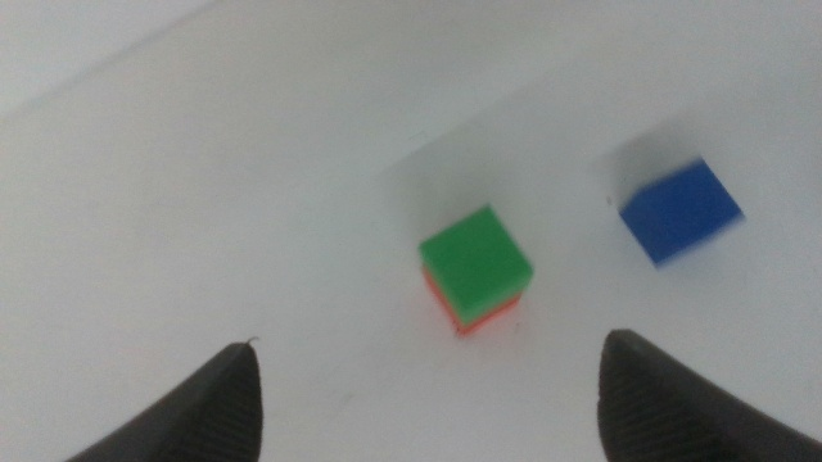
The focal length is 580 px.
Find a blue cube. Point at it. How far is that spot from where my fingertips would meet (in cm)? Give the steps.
Where the fingertips would meet: pixel (429, 382), depth ≈ 11.9 cm
Blue cube: pixel (683, 207), depth ≈ 38.9 cm
Ahead = object depth − fingertip depth = 38.9 − 11.9 = 27.0 cm
Right of the fingertips ≈ 17.8 cm
Down from the fingertips ≈ -4.7 cm
Straight-line distance = √(ahead² + right² + down²) = √(27.0² + 17.8² + (-4.7)²) = 32.7 cm
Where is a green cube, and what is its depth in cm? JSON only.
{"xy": [478, 270], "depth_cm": 33.0}
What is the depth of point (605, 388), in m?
0.12
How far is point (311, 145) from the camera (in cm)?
48.3
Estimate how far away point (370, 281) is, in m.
0.44
